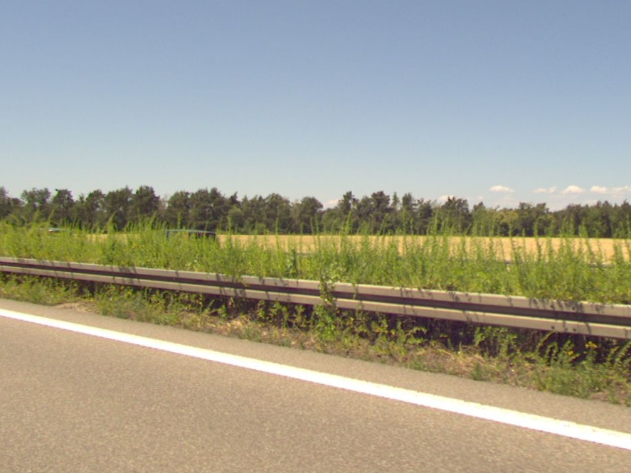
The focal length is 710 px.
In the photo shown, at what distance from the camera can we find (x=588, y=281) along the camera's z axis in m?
6.81

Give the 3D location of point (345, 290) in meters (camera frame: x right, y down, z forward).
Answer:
(0.36, 0.61, 8.34)

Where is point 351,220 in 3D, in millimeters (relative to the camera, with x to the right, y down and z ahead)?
(535, -222, 10331)

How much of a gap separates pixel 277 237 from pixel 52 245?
6750mm

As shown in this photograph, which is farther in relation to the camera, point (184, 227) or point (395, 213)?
point (184, 227)

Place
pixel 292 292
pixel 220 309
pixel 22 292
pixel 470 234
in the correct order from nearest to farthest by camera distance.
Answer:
pixel 470 234
pixel 292 292
pixel 220 309
pixel 22 292

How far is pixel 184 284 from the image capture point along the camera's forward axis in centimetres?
1093

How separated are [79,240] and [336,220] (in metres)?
7.88

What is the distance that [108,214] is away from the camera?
653 inches

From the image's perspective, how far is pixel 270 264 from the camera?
33.2ft

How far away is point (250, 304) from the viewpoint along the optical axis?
1034 centimetres

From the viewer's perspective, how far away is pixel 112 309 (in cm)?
1215

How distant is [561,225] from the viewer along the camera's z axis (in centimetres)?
714

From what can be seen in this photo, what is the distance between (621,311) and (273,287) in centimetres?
472

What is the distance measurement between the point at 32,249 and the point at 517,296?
12.0 m

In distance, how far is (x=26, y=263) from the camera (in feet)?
49.1

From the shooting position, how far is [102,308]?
12015 mm

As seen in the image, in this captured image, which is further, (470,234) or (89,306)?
(89,306)

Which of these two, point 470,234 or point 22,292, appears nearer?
point 470,234

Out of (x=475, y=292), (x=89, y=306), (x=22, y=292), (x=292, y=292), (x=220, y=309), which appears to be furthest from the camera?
(x=22, y=292)

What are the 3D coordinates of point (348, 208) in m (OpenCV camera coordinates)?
(0.43, -0.34, 8.96)

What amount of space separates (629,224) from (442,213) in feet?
6.91

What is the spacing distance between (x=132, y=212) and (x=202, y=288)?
9.85 ft
